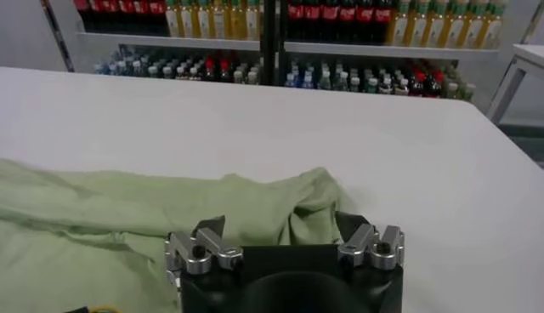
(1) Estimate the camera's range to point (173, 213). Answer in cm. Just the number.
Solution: 31.9
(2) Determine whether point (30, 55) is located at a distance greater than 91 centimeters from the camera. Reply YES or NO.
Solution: YES.
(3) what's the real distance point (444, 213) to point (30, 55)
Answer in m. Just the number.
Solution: 2.864
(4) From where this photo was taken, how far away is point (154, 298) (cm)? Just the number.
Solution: 23.9
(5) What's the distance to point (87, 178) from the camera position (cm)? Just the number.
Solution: 36.5
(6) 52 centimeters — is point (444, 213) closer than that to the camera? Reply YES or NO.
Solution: YES.
